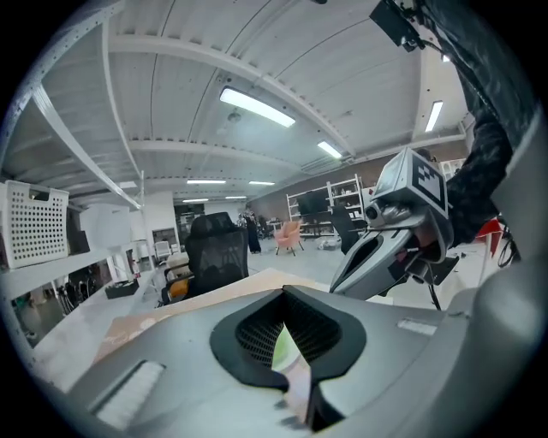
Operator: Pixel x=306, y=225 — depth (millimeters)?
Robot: 5207 mm.
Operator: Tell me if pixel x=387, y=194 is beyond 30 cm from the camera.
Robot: No.
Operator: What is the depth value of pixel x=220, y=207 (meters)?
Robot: It's 5.00 m away.
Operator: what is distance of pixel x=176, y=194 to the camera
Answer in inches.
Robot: The camera is 170 in from pixel x=176, y=194.
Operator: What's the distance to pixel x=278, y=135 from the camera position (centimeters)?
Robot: It's 265 cm away.
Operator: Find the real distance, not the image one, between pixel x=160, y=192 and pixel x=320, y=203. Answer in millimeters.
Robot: Around 6242 mm, point to point.
